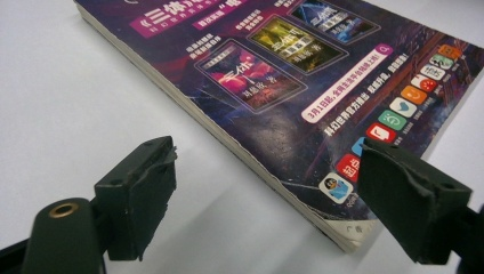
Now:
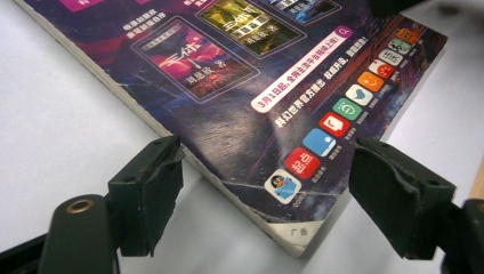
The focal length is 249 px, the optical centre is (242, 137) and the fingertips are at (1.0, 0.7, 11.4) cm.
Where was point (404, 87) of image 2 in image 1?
[449, 100]
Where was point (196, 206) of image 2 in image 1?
[255, 203]
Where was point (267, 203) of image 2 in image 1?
[323, 202]
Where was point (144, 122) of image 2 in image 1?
[206, 130]
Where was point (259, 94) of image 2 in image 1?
[308, 106]
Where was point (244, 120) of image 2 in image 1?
[297, 129]
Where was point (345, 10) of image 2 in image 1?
[384, 30]
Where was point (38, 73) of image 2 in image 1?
[117, 89]
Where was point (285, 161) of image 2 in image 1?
[336, 166]
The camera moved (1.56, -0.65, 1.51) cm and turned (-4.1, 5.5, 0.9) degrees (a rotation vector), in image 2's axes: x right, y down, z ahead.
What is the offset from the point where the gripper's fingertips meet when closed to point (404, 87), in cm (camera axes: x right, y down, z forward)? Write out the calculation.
Same point in image 1: (449, 100)
Lens distortion: small
Corrected for the turn = (449, 100) rotated by (4.1, -5.5, -0.9) degrees = (413, 82)
Parallax in x = 413 - 404 = 9 px, too small to triangulate
Depth ≈ 14.6 cm
Right of the camera = (x - centre x) · depth / focal length = (404 - 242) · 14.6 / 249 = 9.5 cm
Down from the camera = (y - centre y) · depth / focal length = (87 - 137) · 14.6 / 249 = -2.9 cm
Offset = (right, down, depth) - fingertips = (9.5, -2.9, 14.6) - (1.0, 0.7, 11.4) = (8.5, -3.6, 3.2) cm
Between the fingers? no
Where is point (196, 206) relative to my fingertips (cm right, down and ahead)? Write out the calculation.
Same point in image 1: (255, 203)
Lens distortion: small
Corrected for the turn = (255, 203) rotated by (4.1, -5.5, -0.9) degrees = (232, 184)
Parallax in x = 232 - 196 = 36 px
Pixels from centre = 232 - 242 = -10 px
Depth = (focal length · move right - pixels from centre · move ahead) / parallax = (249 · 1.56 - (-10) · 1.51) / 36 = (388.44 - (-15.1)) / 36 = 403.54 / 36 = 11.2 cm
Right of the camera = (x - centre x) · depth / focal length = (196 - 242) · 11.2 / 249 = -2.1 cm
Down from the camera = (y - centre y) · depth / focal length = (206 - 137) · 11.2 / 249 = 3.1 cm
Offset = (right, down, depth) - fingertips = (-2.1, 3.1, 11.2) - (1.0, 0.7, 11.4) = (-3.1, 2.4, -0.2) cm
Between the fingers? no
